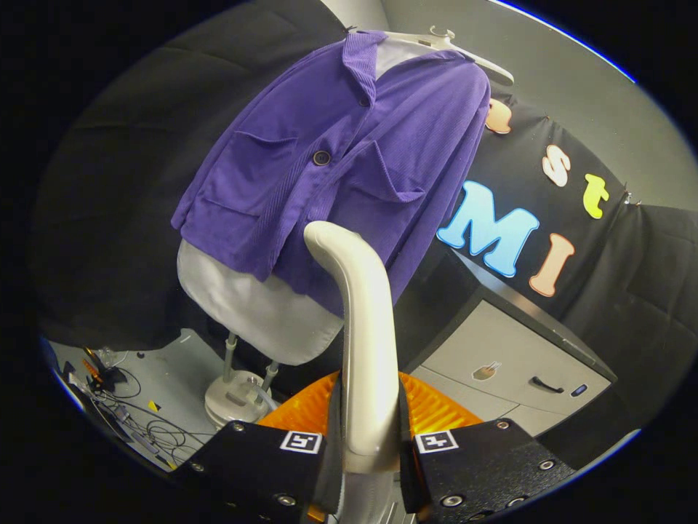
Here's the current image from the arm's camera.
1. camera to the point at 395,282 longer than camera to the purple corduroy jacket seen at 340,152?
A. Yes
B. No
A
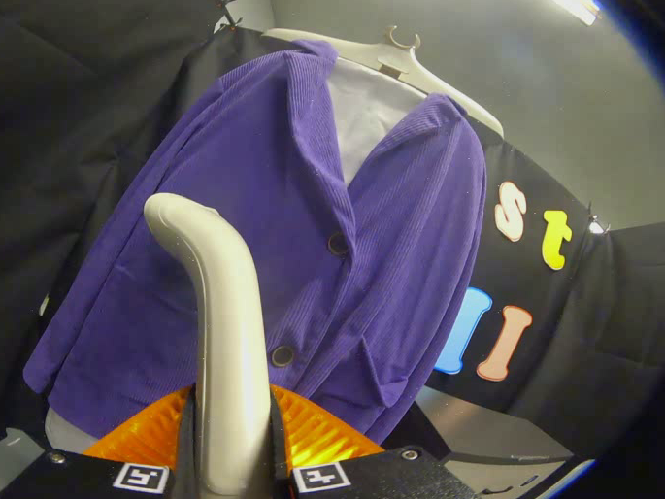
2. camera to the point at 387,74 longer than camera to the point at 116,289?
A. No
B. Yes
B
